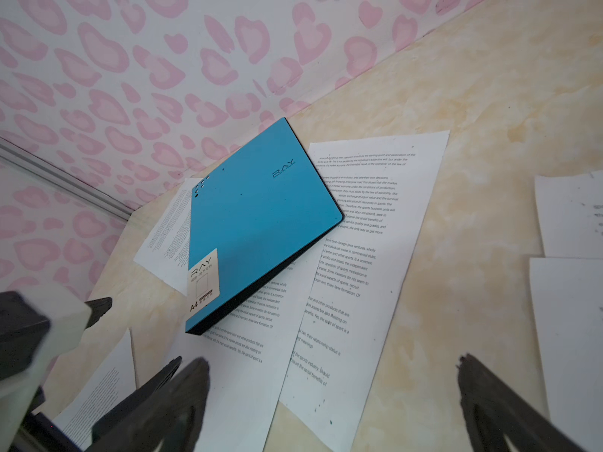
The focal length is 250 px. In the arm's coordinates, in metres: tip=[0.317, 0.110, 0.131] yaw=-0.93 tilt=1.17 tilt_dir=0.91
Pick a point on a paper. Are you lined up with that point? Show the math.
Paper: pixel (377, 173)
Spot straight below the gripper: (419, 393)
Error right in the picture ≈ -0.005 m
Error up in the picture ≈ 0.208 m
Picture right, in the arm's axes = (cos(yaw), sin(yaw)) = (cos(-0.93), sin(-0.93)) = (0.598, -0.802)
Picture up, in the arm's axes = (-sin(yaw), cos(yaw)) = (0.802, 0.598)
Move = error right × picture right + error up × picture up = -0.005 × (0.598, -0.802) + 0.208 × (0.802, 0.598) = (0.164, 0.128) m
Target = tip + move = (0.317, 0.110) + (0.164, 0.128) = (0.481, 0.238) m
Distance to move = √(0.164² + 0.128²) = 0.208 m
Lined up (within 0.02 m)? 0.208 ≥ 0.02, so no
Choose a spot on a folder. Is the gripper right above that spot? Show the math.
Folder: pixel (264, 208)
Spot straight below the gripper: (419, 393)
Error right in the picture ≈ -0.176 m
Error up in the picture ≈ 0.225 m
Picture right, in the arm's axes = (cos(yaw), sin(yaw)) = (cos(-0.93), sin(-0.93)) = (0.598, -0.802)
Picture up, in the arm's axes = (-sin(yaw), cos(yaw)) = (0.802, 0.598)
Move = error right × picture right + error up × picture up = -0.176 × (0.598, -0.802) + 0.225 × (0.802, 0.598) = (0.075, 0.276) m
Target = tip + move = (0.317, 0.110) + (0.075, 0.276) = (0.392, 0.386) m
Distance to move = √(0.075² + 0.276²) = 0.286 m
Lined up (within 0.02 m)? 0.286 ≥ 0.02, so no
